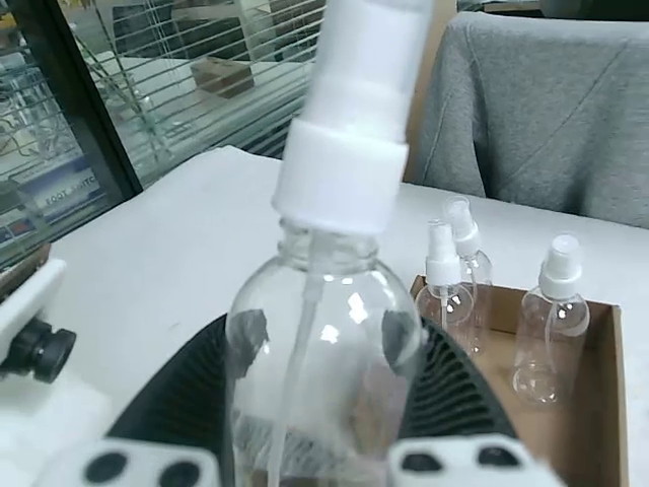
[request] Tell me whether the thin dip tube at (299, 346) is closer to the camera than the surface at (504, 191).
a. Yes
b. No
[reply] a.
[request] Tell me the distance from the viewpoint to the surface at (567, 102).
a. 0.434 meters
b. 0.224 meters
[reply] a.
[request] What depth does the camera see the surface at (314, 153) at?
a. 0.079 meters
b. 0.051 meters
[reply] a.
[request] Would you say the surface at (457, 295) is behind the surface at (621, 274), depth-wise, from the camera's view?
a. No
b. Yes
[reply] a.
[request] Work out how far the thin dip tube at (299, 346) is from the surface at (567, 102).
a. 0.290 meters
b. 0.664 meters
c. 0.439 meters
d. 1.005 meters
[reply] c.
[request] Which one is farther, camera-wise: the surface at (483, 465) or the surface at (414, 360)?
a. the surface at (414, 360)
b. the surface at (483, 465)
[reply] a.
